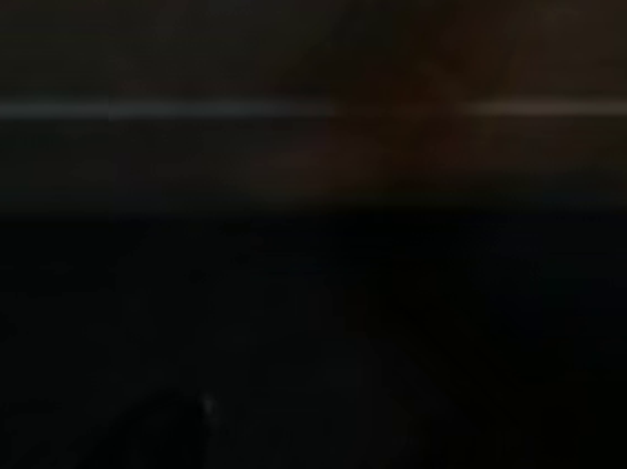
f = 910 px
Of the point at [508, 58] and the point at [266, 122], which is a longer way from the camera? Answer: The point at [266, 122].
Is it the point at [147, 136] or the point at [67, 374] that's closer to the camera? Answer: The point at [147, 136].
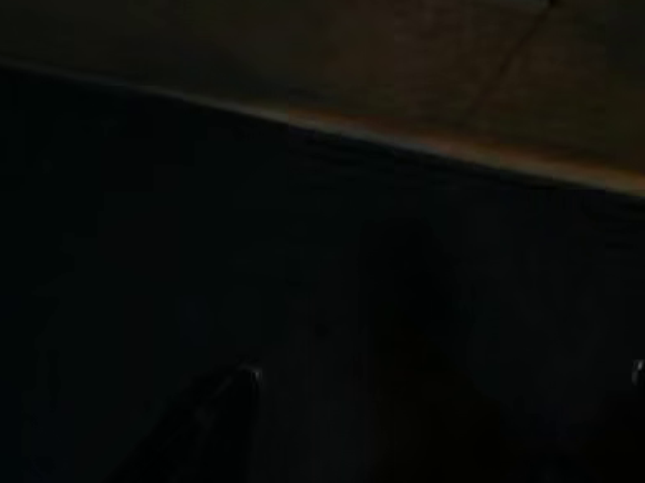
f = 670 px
Of the point at [279, 38] and the point at [145, 361], which is a longer way from the camera? Answer: The point at [145, 361].
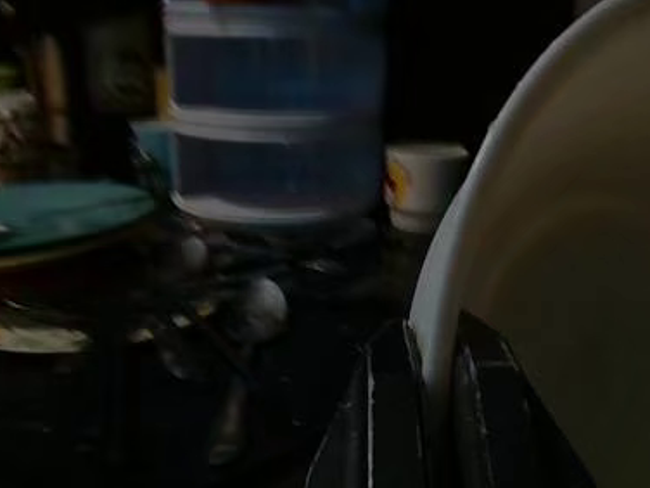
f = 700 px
Of the point at [472, 352] and the point at [358, 156], which is a longer way from the camera? Answer: The point at [358, 156].
